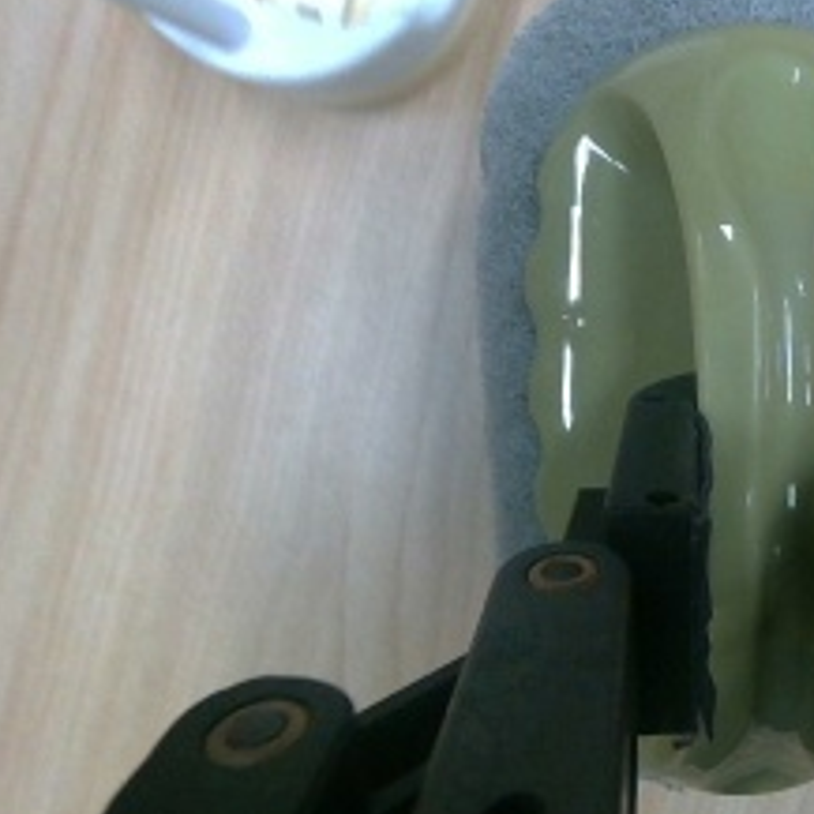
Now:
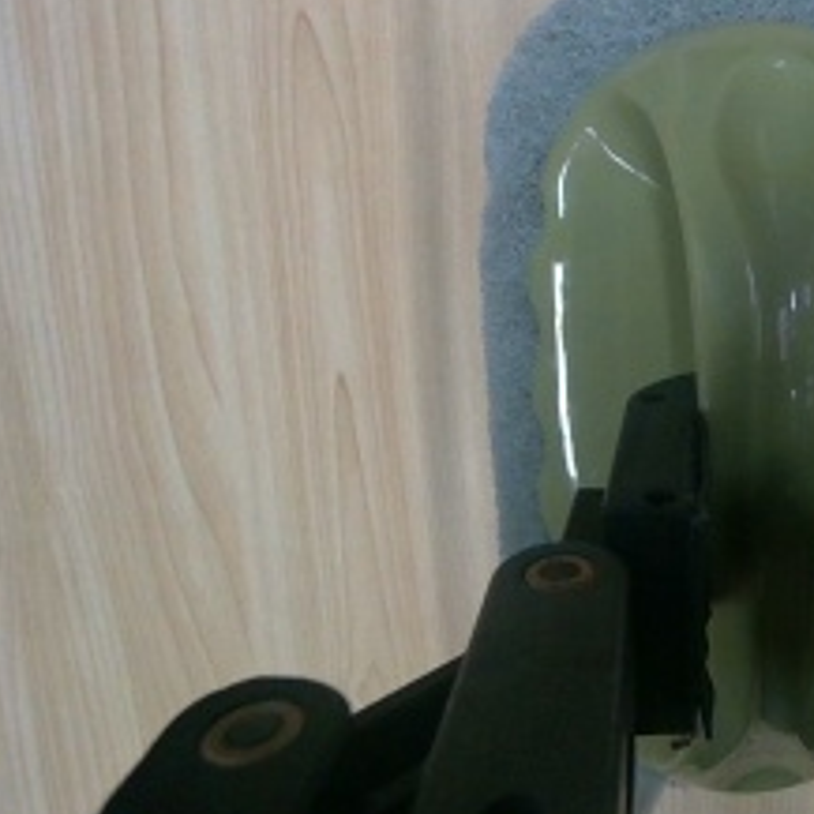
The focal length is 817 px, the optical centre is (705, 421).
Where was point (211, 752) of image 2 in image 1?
on the gripper
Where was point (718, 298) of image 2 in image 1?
moved
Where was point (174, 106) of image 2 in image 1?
out of view
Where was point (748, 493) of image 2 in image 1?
moved
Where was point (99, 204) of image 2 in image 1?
out of view
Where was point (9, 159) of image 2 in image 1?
out of view
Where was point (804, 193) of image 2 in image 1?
moved
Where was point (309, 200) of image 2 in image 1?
out of view
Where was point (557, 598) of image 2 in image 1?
on the gripper
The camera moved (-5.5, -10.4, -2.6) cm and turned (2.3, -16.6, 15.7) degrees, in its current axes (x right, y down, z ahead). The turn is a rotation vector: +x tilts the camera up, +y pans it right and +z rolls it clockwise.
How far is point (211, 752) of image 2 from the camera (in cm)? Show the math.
Match in image 1: it moves with the camera, so can't triangulate
Depth ≈ 5.6 cm
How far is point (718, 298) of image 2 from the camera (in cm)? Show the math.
Match in image 1: it moved, so can't triangulate
Depth ≈ 9.6 cm
